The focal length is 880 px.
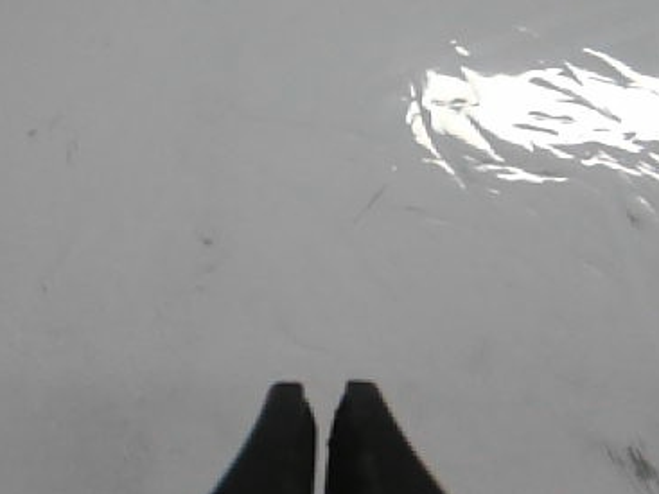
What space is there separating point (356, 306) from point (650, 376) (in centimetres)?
8.8

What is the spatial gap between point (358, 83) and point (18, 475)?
0.514 feet

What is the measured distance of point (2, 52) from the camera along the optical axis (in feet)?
0.953

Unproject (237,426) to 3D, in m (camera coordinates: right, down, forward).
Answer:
(-0.027, 0.052, 0.261)

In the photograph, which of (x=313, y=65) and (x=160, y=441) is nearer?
(x=160, y=441)

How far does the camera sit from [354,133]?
0.284 metres

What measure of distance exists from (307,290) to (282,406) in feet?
0.546

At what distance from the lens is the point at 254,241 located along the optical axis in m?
0.275

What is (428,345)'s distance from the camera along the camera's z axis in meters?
0.267

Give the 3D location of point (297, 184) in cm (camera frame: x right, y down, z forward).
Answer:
(-1.0, -2.0, 28.0)

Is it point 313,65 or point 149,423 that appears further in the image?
point 313,65

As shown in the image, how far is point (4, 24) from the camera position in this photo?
0.293 metres

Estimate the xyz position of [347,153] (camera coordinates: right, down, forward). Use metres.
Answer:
(0.006, -0.030, 0.282)

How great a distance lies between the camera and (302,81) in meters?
0.288

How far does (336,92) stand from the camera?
288 millimetres

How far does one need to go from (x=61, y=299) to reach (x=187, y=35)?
0.095 meters

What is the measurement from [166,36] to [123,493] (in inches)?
5.68

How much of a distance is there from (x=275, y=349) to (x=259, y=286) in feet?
0.065

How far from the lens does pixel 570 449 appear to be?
0.849ft

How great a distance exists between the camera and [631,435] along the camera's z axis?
0.259 metres
